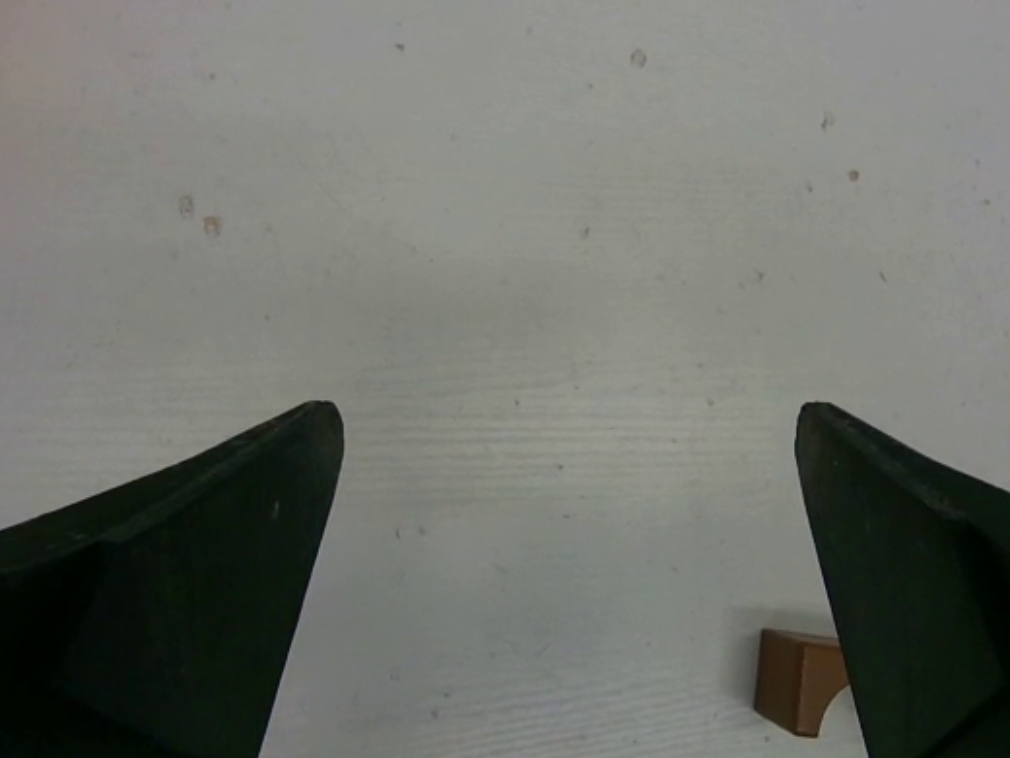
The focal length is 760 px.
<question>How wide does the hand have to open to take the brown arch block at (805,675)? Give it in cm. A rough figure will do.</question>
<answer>3 cm</answer>
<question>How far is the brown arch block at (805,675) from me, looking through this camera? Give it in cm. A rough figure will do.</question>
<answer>25 cm</answer>
